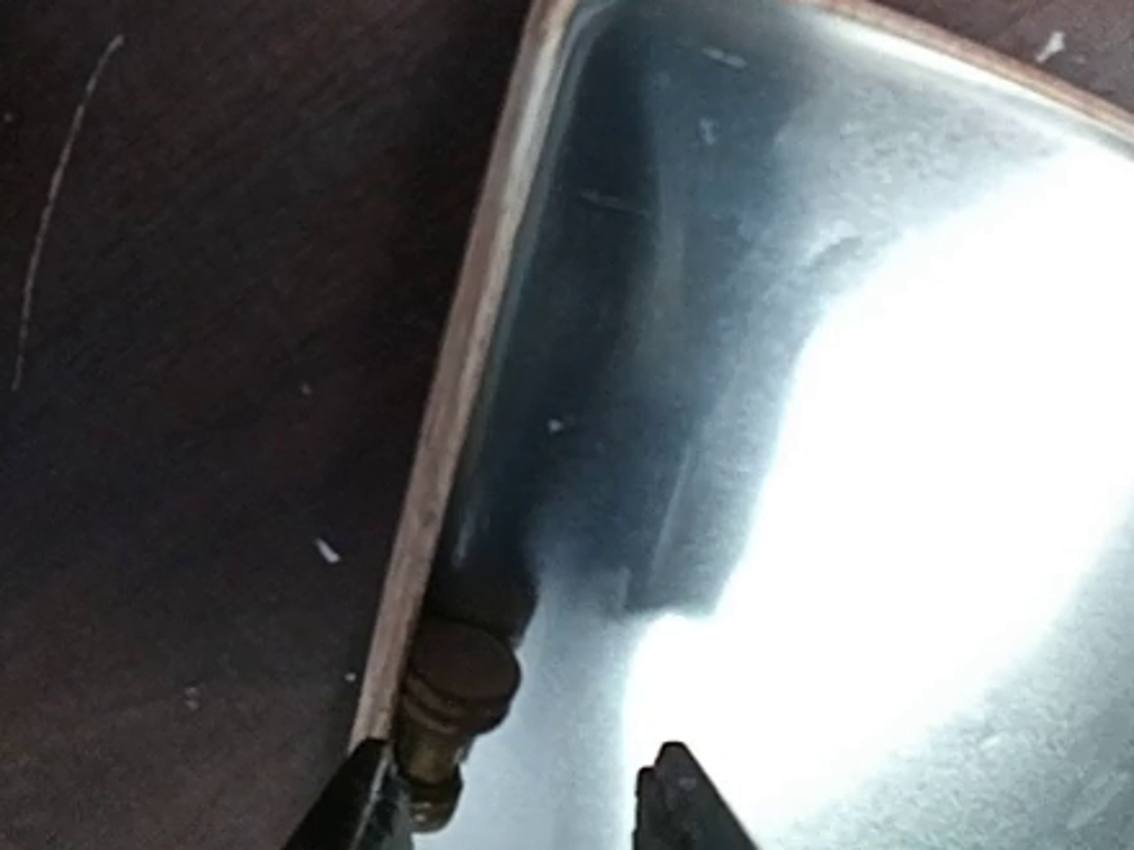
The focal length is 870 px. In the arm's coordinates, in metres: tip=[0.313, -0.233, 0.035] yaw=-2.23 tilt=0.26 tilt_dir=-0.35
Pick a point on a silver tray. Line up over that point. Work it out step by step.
Silver tray: pixel (864, 462)
Going straight down, the gripper lands at: (534, 687)
Error right in the image ≈ 0.043 m
Error up in the image ≈ 0.032 m
Image right, in the arm's axes = (cos(yaw), sin(yaw)) = (cos(-2.23), sin(-2.23)) = (-0.612, -0.790)
Image up, in the arm's axes = (-sin(yaw), cos(yaw)) = (0.790, -0.612)
Move = error right × image right + error up × image up = 0.043 × (-0.612, -0.790) + 0.032 × (0.790, -0.612) = (-0.001, -0.054) m
Goal = tip + move = (0.313, -0.233) + (-0.001, -0.054) = (0.312, -0.287) m
Length of the move = √((-0.001)² + (-0.054)²) = 0.054 m
Lined up before moving (within 0.02 m)? 0.054 ≥ 0.02, so no
